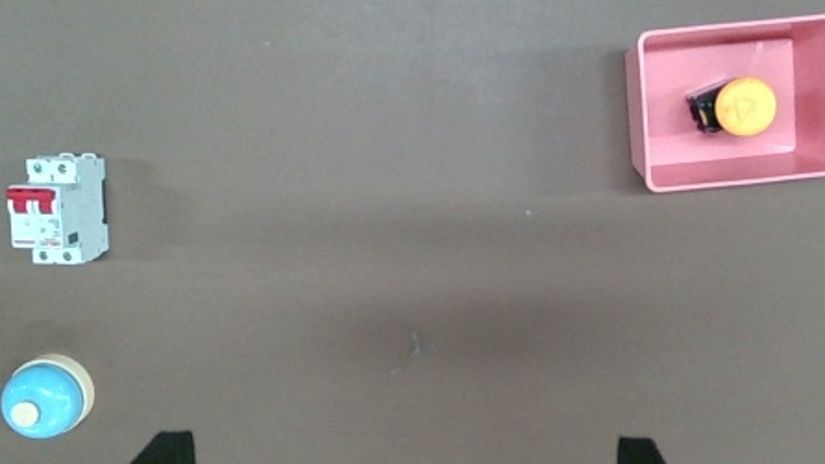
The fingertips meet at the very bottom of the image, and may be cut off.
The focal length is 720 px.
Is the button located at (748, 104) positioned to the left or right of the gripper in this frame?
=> Right
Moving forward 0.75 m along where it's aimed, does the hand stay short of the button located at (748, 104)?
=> No
